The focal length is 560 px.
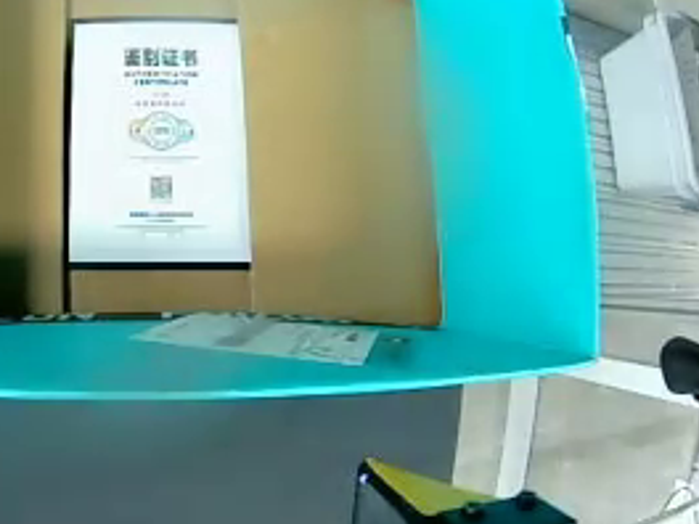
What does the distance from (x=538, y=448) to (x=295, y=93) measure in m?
1.272

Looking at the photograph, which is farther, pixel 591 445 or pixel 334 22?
pixel 591 445

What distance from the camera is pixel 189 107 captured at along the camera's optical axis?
33.4 cm

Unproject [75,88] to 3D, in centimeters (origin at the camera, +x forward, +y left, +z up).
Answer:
(30.9, 16.6, 11.3)

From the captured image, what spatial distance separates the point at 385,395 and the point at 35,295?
242 millimetres

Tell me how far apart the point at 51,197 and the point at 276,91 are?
0.527 feet

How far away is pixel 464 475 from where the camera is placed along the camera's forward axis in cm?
127.9

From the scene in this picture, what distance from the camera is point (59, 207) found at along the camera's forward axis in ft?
0.997

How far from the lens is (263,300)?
0.347 m

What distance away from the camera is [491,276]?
0.336 m

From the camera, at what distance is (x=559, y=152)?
272mm

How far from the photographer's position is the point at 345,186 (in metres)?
0.368

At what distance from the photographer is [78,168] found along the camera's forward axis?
1.014 ft

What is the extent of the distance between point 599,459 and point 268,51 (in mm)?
1522

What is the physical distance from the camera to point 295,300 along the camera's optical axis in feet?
1.160

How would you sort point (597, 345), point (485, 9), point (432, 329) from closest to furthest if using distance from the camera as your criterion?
point (597, 345), point (485, 9), point (432, 329)

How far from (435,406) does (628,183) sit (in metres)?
1.153

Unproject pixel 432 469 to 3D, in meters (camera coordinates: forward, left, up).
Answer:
(0.397, -0.070, -0.151)

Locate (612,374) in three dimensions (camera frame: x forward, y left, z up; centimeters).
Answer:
(99.7, -53.6, -20.4)

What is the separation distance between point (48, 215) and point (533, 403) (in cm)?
129.8

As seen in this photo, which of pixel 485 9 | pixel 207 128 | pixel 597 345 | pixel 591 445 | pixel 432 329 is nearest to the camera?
pixel 597 345

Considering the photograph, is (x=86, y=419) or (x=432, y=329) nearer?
(x=86, y=419)
